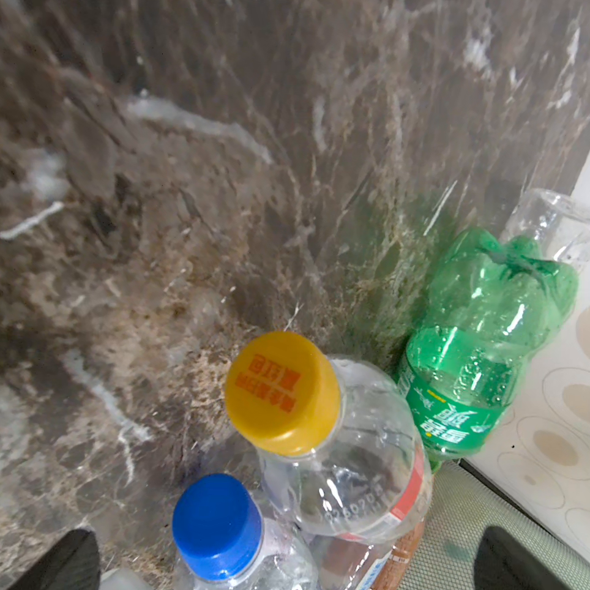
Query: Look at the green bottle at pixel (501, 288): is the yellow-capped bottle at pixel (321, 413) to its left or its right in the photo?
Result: left
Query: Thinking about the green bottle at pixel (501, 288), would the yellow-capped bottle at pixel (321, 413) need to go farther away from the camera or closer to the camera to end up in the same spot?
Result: farther
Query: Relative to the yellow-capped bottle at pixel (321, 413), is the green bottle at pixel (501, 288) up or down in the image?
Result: up
